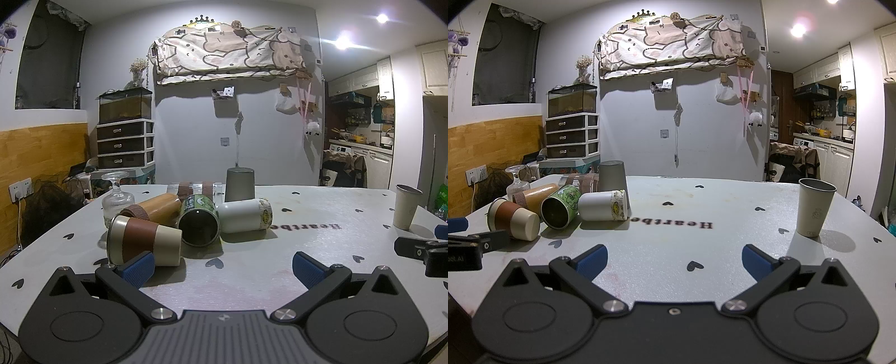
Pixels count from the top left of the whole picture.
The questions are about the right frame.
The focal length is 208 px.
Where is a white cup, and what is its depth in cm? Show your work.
Position in the image: (602, 205)
Edge pixels: (602, 191), (603, 221)
Apparent size = √((603 - 602)² + (221 - 191)²) = 30 px
True size ≈ 5.9 cm
Distance = focal length × true size / apparent size = 208 × 5.9 / 30 = 40.9 cm
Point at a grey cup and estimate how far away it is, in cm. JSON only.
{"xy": [612, 176], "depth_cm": 44.5}
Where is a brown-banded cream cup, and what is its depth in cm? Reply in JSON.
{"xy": [514, 220], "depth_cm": 29.1}
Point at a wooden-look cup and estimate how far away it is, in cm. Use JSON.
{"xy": [536, 196], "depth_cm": 39.1}
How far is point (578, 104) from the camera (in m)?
1.097
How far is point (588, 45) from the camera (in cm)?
110.5
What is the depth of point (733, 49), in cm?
98.2
